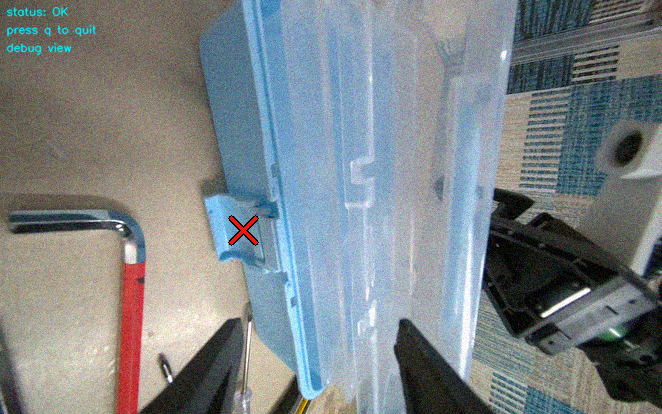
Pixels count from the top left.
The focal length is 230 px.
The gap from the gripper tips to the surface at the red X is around 8.6 cm.
